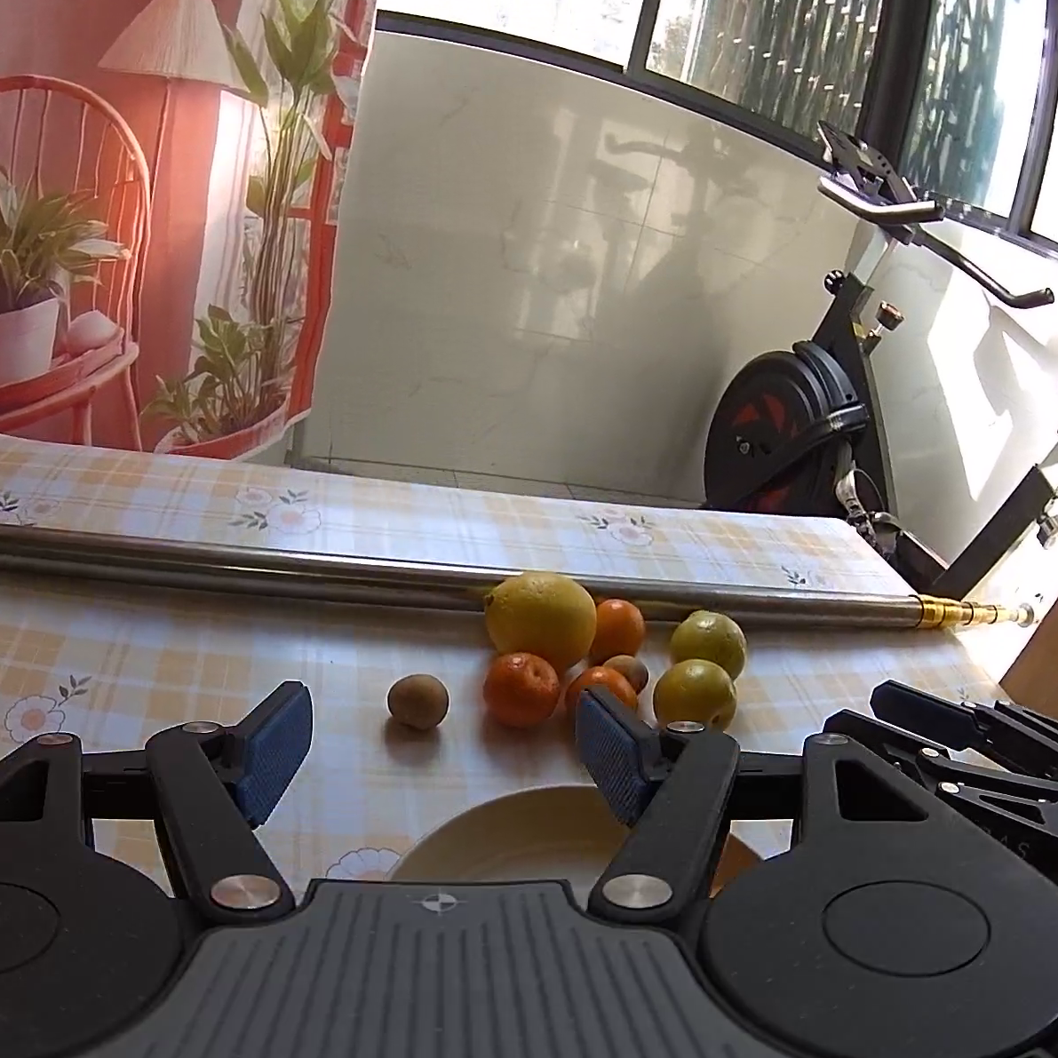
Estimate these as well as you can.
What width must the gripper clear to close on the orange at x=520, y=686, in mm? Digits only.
37
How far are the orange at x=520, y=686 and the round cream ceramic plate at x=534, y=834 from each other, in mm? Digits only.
78
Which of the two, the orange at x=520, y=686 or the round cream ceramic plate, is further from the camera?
orange
